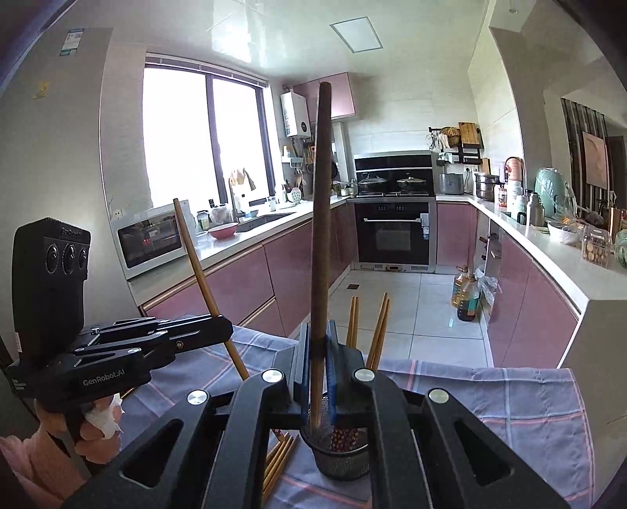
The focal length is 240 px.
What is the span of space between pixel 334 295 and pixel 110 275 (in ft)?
6.166

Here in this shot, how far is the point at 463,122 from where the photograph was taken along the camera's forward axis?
6.262 ft

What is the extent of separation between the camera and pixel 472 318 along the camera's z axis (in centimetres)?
147.6

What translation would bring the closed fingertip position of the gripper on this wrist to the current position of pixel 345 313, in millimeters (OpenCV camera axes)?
(243, 303, 1773)

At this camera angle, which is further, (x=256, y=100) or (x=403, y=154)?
(x=403, y=154)

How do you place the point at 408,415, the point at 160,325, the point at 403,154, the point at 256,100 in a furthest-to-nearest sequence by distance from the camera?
1. the point at 403,154
2. the point at 256,100
3. the point at 160,325
4. the point at 408,415

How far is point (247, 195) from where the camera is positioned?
6.036 feet

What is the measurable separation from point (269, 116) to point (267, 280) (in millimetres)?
1879

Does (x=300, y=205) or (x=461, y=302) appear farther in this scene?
(x=300, y=205)

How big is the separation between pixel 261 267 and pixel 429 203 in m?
1.677

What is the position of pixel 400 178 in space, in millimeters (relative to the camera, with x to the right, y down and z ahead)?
(914, -991, 2320)

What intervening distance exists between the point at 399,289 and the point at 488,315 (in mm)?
932

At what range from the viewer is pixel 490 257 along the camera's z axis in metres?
1.338

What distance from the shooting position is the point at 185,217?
0.977m

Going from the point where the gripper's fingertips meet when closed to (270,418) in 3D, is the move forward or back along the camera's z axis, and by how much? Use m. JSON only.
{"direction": "back", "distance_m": 0.063}

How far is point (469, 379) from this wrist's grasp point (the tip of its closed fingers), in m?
0.330

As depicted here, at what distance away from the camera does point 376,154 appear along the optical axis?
2452 millimetres

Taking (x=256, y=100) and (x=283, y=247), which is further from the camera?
(x=256, y=100)

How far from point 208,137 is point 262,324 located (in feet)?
5.028

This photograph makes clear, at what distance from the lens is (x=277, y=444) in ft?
0.882

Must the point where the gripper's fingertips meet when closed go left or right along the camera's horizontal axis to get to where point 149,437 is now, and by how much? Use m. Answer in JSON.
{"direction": "left", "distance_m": 0.048}

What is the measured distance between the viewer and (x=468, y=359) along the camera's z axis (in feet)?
3.836

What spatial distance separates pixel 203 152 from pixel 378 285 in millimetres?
1949

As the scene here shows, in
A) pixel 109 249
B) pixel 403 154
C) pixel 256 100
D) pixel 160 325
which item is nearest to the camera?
pixel 160 325

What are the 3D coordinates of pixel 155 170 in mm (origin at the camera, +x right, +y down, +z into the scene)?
(-1037, -654, 1217)

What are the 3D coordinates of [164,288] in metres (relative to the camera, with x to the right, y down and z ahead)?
(-0.544, 0.064, 0.750)

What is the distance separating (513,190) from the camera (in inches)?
44.51
